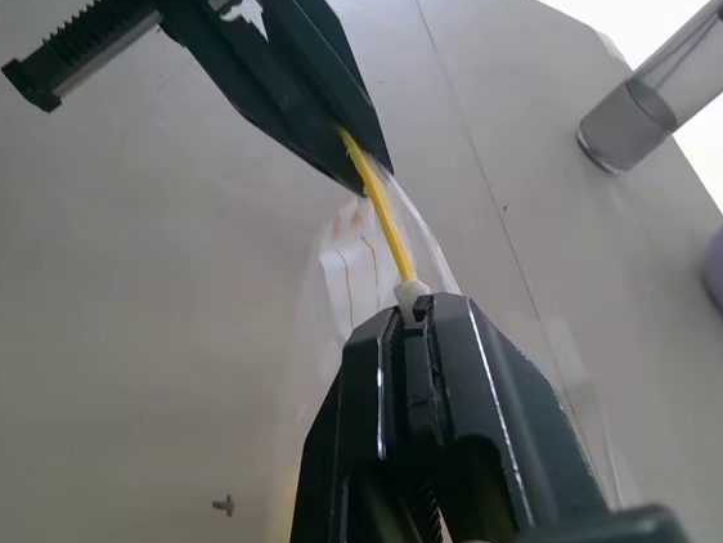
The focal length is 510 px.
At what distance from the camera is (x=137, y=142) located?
236 mm

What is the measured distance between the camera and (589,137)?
47.4 cm

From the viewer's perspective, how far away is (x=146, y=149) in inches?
9.33

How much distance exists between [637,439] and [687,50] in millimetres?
318

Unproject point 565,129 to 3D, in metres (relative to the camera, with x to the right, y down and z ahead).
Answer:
(0.217, -0.151, 0.538)

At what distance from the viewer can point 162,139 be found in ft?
0.806

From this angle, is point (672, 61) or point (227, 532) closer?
point (227, 532)

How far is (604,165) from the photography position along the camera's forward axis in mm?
475

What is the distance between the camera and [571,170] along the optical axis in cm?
49.6

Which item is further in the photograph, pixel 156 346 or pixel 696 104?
pixel 696 104

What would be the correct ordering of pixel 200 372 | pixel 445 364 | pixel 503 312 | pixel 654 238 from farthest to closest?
pixel 654 238 > pixel 503 312 > pixel 200 372 > pixel 445 364

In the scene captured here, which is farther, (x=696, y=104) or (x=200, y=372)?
(x=696, y=104)

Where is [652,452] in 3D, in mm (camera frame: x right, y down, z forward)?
(193, 120, 330)

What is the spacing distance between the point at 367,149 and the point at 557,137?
43.9 centimetres

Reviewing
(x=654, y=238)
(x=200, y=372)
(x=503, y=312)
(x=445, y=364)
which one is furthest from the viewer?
(x=654, y=238)

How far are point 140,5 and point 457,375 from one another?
133 millimetres

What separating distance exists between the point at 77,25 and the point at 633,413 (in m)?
0.371

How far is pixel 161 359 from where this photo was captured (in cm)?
19.0

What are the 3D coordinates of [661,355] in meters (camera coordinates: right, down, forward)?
(0.240, 0.068, 0.400)

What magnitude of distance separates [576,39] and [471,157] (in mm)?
465

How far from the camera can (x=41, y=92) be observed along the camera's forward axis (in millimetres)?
150

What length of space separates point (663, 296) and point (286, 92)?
44.1 centimetres

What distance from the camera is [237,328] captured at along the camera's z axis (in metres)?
0.214
